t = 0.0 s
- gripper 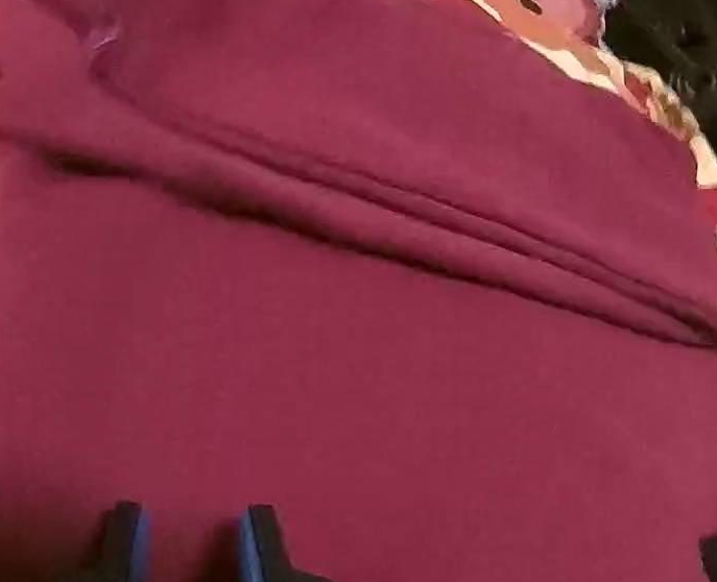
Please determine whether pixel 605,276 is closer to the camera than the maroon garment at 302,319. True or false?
False

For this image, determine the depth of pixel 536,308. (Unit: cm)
Around 23.2 cm

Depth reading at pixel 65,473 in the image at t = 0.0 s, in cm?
Around 10.9 cm

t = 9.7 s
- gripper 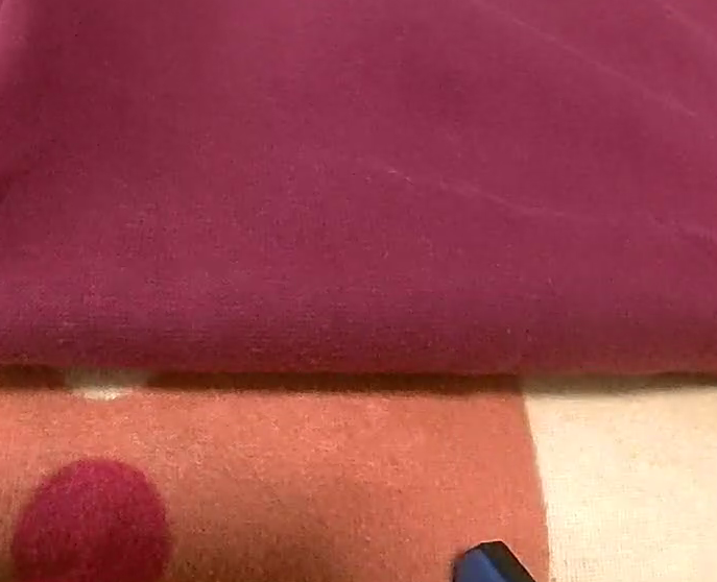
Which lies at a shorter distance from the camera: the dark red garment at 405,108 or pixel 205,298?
Pixel 205,298

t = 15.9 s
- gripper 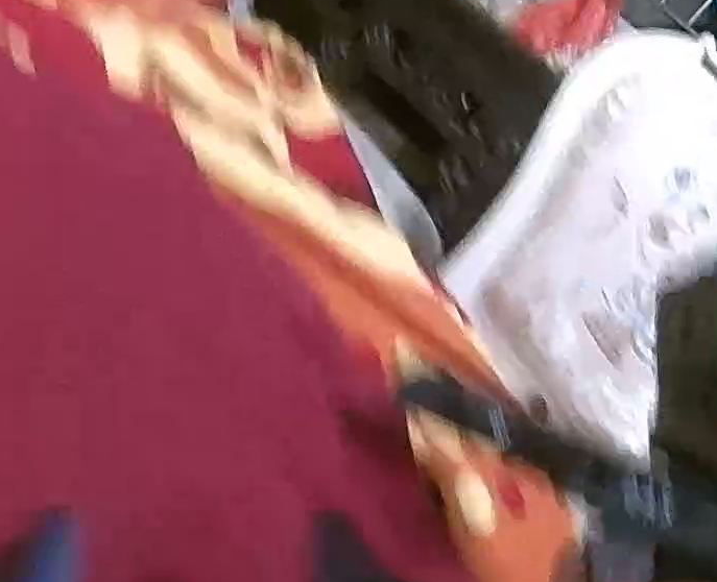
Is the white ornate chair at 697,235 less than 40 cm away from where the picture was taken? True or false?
False

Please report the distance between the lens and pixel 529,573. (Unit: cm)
Around 37.3 cm

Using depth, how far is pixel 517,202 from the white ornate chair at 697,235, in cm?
Around 20.8 cm

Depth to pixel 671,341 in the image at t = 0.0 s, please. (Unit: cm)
Around 28.2 cm

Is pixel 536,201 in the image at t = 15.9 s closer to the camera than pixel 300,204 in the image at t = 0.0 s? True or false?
False

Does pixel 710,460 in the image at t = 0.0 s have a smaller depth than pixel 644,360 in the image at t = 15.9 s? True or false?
True

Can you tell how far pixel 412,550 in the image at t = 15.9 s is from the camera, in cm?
Around 30.8 cm

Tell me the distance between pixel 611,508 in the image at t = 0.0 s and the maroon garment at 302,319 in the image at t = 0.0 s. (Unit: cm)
Around 11.8 cm

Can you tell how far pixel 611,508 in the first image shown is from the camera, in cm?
Around 19.0 cm

